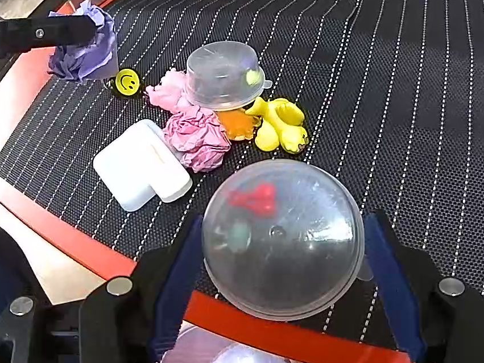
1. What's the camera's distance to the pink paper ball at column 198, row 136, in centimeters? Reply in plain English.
From the viewpoint of this photo, the pink paper ball at column 198, row 136 is 20.2 cm away.
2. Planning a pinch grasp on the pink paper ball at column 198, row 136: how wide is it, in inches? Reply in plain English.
To fit around the pink paper ball at column 198, row 136, the fingers should spread 1.2 in.
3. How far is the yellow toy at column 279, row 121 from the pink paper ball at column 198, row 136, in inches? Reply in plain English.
A straight line from the yellow toy at column 279, row 121 to the pink paper ball at column 198, row 136 would be 2.0 in long.
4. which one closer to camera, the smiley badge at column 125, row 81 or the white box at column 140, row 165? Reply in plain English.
Comparing the smiley badge at column 125, row 81 with the white box at column 140, row 165, the nearer to the camera is the white box.
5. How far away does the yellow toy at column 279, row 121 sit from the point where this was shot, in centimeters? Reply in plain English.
The yellow toy at column 279, row 121 has a depth from the camera of 21.5 cm.
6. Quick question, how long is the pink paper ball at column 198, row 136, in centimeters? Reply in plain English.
At full length, the pink paper ball at column 198, row 136 measures close to 4.3 cm.
